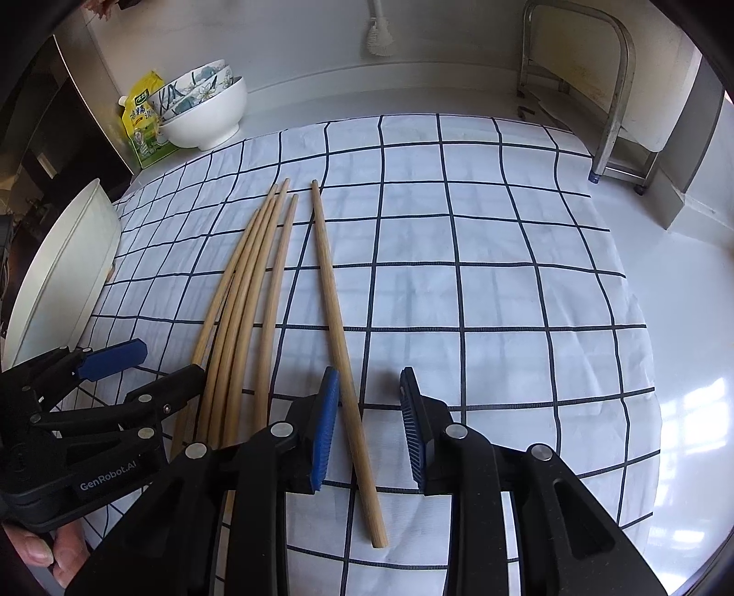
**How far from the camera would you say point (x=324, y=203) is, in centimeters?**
It's 19.5 cm away.

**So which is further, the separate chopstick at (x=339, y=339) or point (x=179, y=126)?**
point (x=179, y=126)

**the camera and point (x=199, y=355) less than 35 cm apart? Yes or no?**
yes

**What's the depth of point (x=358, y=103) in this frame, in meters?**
Point (x=358, y=103) sits about 0.292 m away.

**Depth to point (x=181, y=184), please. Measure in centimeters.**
Looks like 24.9 cm.

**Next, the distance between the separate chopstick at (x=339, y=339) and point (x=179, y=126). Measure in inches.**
13.7 in or so.

